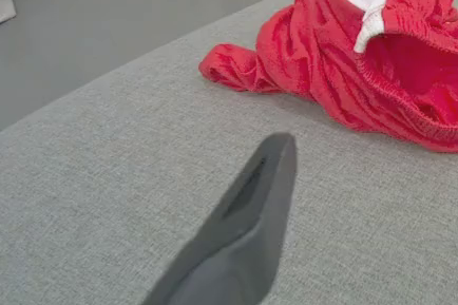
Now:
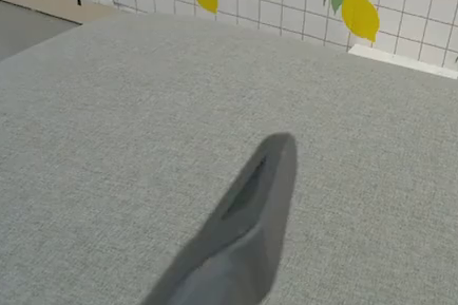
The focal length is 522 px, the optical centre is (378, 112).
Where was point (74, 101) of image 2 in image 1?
hidden
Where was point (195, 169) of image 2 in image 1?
hidden
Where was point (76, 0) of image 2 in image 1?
out of view
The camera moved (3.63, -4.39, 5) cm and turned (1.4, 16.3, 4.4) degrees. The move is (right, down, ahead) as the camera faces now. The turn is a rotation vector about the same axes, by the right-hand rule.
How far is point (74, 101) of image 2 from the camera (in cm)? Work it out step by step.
Match in image 1: hidden, so can't triangulate
Depth by eye ~ 34.5 cm
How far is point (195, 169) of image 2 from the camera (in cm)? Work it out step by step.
Match in image 1: hidden, so can't triangulate
Depth by eye ~ 30.2 cm
